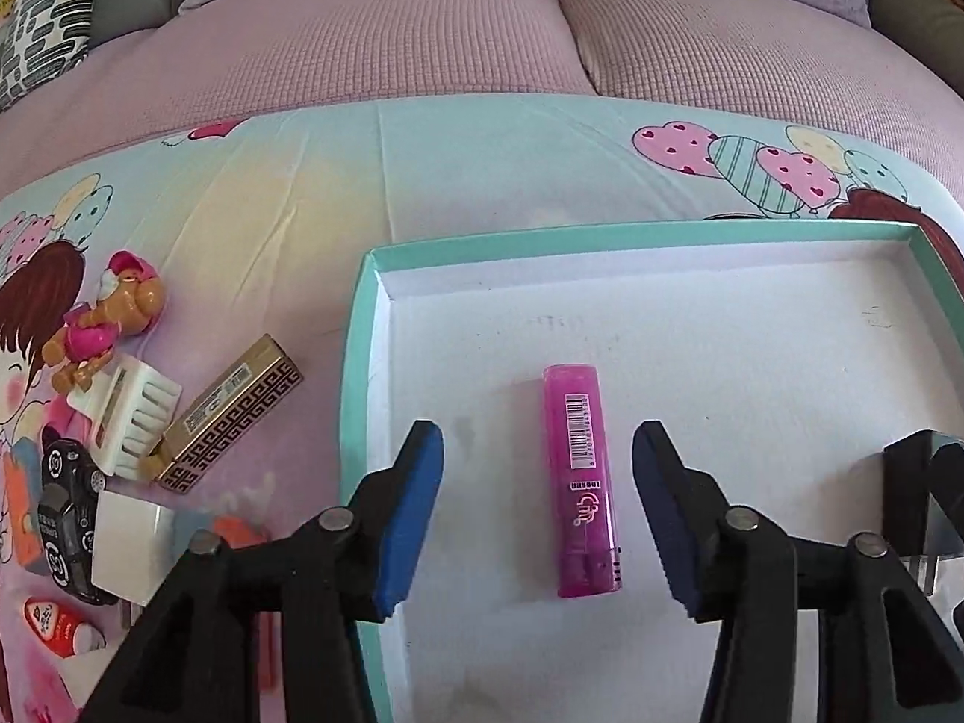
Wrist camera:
- 4 centimeters wide hole, the slim pink highlighter pen located at [575, 436] pass or not
= yep
- What depth would a depth sensor at the camera report for the cartoon-printed bedsheet located at [256, 220], in cm? Leave out the unit.
= 21.3
